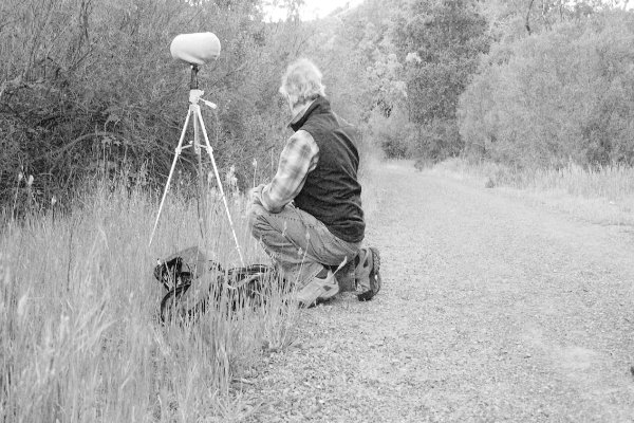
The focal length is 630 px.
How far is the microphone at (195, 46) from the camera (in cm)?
453.5
